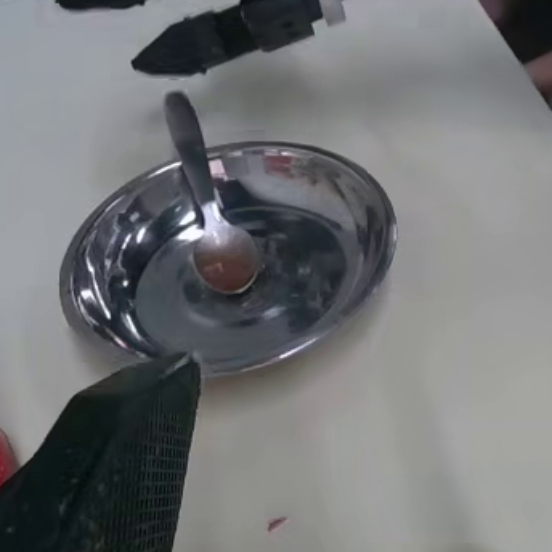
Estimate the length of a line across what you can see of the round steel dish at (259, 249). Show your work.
Actual size ≈ 13.7 cm
Edge pixels: (66, 314), (391, 206)
Size in the image = √((391 - 66)² + (314 - 206)²) = 342 px
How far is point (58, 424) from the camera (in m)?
0.073
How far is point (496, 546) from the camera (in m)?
0.192
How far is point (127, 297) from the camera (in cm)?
26.9
